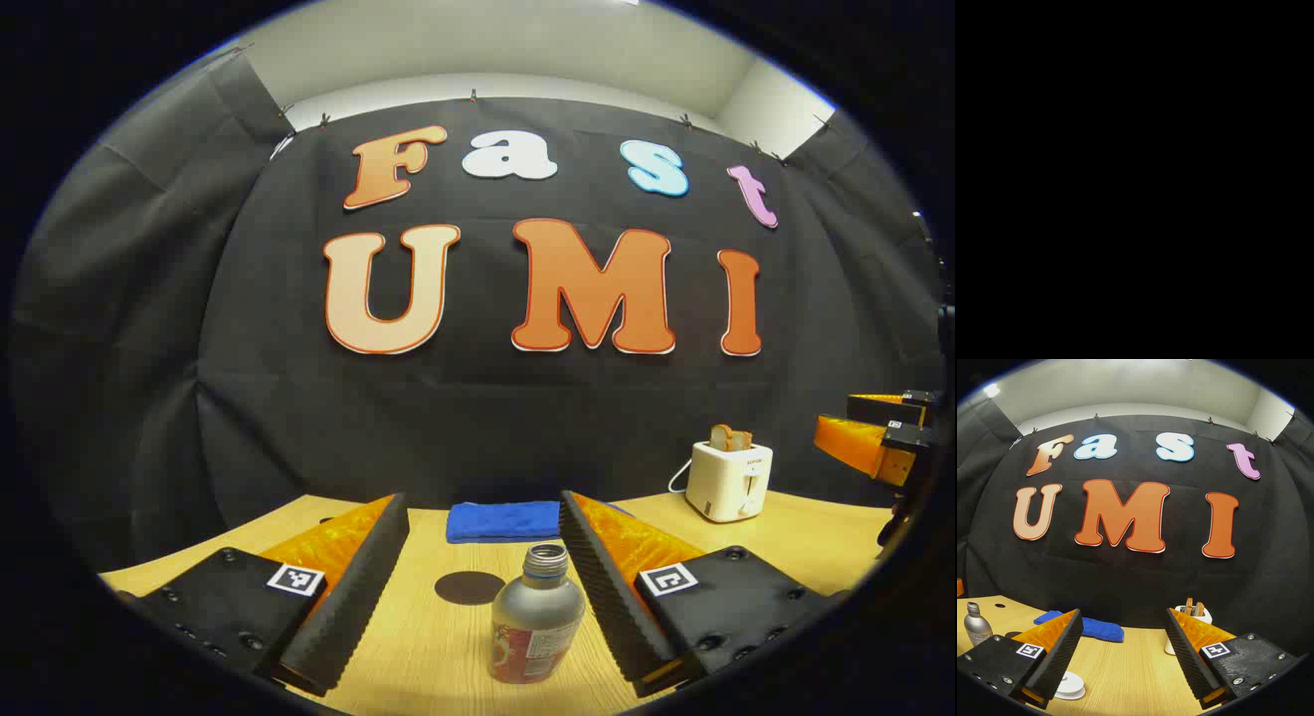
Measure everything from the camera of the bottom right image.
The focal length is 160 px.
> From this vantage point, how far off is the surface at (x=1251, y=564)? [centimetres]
55.2 centimetres
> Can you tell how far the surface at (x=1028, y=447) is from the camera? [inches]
30.3 inches
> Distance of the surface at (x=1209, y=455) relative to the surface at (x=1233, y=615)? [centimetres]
87.4 centimetres
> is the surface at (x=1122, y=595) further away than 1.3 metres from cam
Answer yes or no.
no
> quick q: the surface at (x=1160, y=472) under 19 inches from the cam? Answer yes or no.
no
